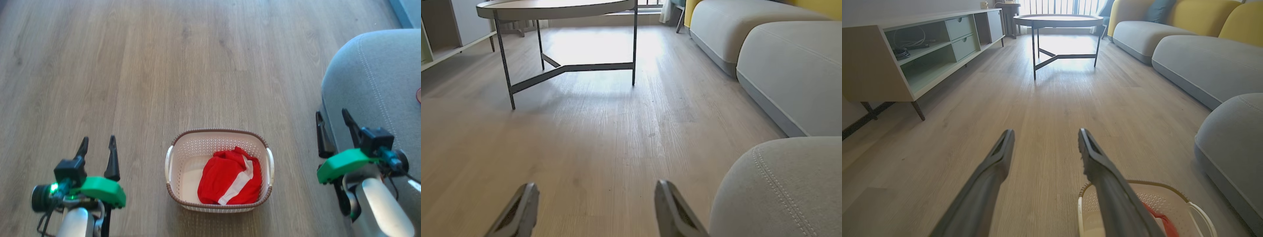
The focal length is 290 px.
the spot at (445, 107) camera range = 1.44 m
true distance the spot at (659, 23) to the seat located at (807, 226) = 3.26 m
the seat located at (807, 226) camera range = 0.33 m
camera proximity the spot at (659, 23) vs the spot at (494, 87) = the spot at (494, 87)
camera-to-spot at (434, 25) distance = 1.81 m
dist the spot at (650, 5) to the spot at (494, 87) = 2.37 m
